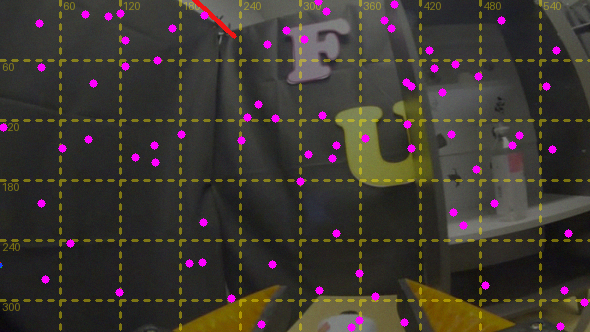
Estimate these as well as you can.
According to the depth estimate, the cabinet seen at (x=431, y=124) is 379 mm from the camera.
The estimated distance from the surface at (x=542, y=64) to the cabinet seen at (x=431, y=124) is 467 mm.
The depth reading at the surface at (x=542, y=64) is 413 mm.
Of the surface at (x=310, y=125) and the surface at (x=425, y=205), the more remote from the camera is the surface at (x=310, y=125).
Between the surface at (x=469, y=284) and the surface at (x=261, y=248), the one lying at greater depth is the surface at (x=261, y=248).
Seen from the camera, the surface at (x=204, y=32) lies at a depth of 1166 mm.
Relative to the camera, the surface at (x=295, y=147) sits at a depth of 1022 mm.
